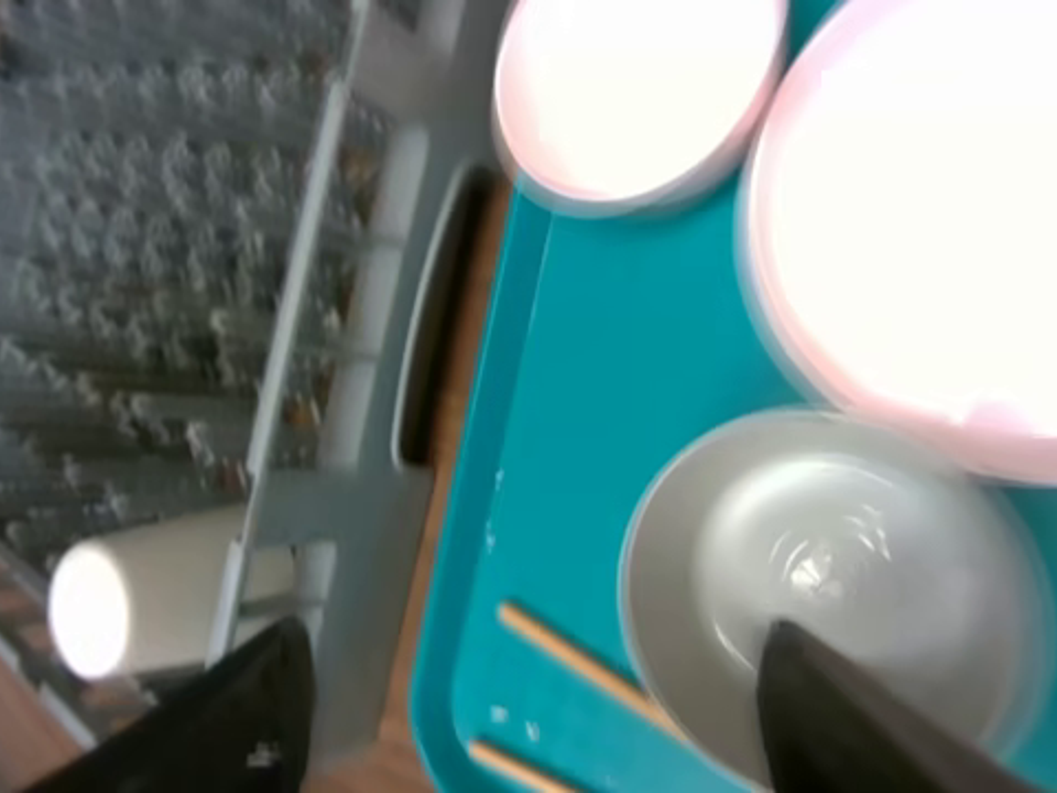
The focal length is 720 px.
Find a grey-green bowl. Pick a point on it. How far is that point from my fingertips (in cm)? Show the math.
Where the fingertips would meet: pixel (531, 656), depth ~ 9.5 cm
Grey-green bowl: pixel (848, 576), depth ~ 25.4 cm
Ahead = object depth - fingertip depth = 25.4 - 9.5 = 15.9 cm
Right of the fingertips ~ 11.3 cm
Down from the fingertips ~ 3.0 cm
Total distance = sqrt(ahead**2 + right**2 + down**2) = sqrt(15.9**2 + 11.3**2 + 3.0**2) = 19.7 cm
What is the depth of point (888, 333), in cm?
25.1
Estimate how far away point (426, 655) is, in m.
0.343
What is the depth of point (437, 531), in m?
0.366
